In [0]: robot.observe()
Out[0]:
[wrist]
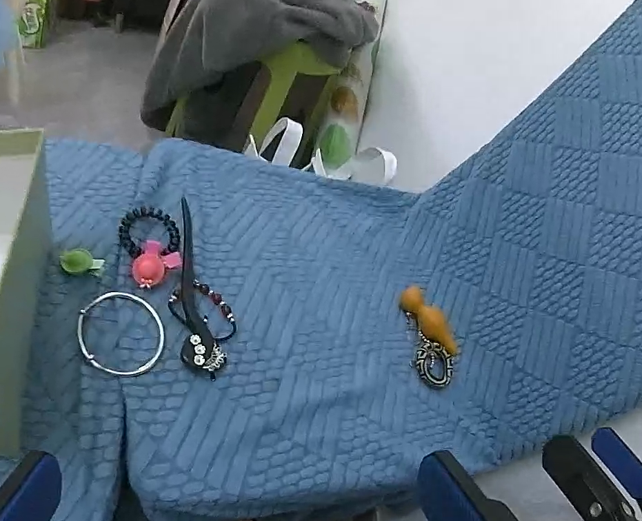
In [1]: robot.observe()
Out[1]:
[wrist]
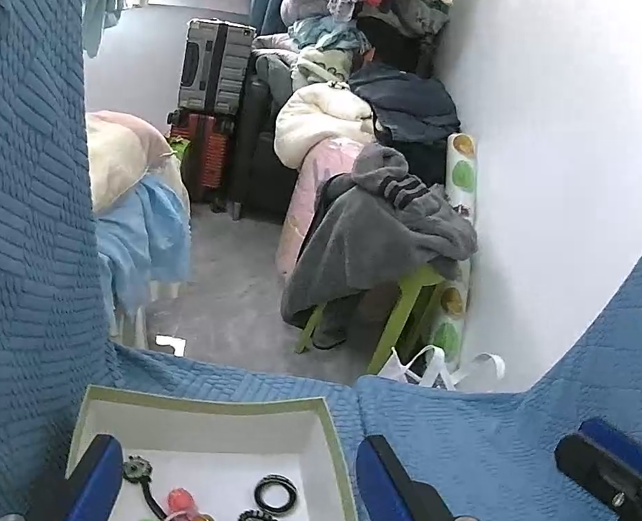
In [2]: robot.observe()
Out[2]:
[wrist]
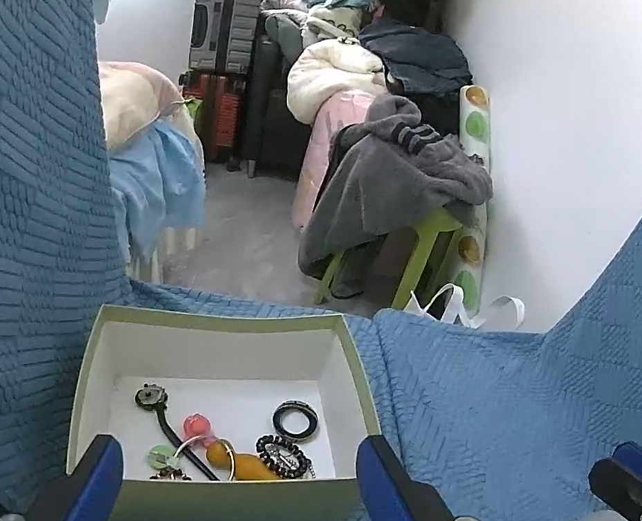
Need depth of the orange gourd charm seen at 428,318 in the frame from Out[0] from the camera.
0.423 metres.
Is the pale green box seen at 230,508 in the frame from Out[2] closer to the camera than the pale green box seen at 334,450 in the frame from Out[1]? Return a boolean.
True
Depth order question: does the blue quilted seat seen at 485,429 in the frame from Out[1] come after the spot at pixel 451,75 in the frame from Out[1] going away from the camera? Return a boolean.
False
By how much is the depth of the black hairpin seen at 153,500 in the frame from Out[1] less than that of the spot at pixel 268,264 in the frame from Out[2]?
0.969 metres.
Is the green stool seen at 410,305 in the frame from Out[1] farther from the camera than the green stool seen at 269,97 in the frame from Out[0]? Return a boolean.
True
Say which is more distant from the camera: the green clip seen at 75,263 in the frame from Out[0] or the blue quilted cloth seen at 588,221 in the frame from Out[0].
The blue quilted cloth.
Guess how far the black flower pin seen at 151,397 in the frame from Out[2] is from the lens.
0.387 metres.
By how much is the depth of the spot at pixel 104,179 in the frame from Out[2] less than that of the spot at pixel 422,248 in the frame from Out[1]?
0.493 metres.
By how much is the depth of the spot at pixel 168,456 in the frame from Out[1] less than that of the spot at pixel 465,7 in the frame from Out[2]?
0.897 metres.
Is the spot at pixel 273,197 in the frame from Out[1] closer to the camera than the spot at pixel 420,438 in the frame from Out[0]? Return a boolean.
False
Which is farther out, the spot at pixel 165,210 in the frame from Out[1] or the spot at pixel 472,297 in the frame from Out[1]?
The spot at pixel 472,297 in the frame from Out[1].
